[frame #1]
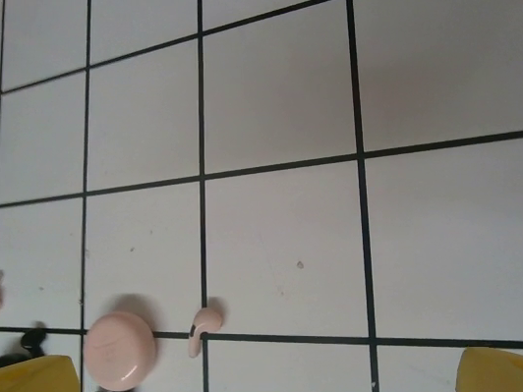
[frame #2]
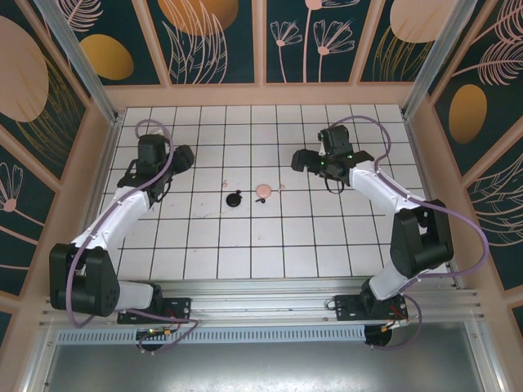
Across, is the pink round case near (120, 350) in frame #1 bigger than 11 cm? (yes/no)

no

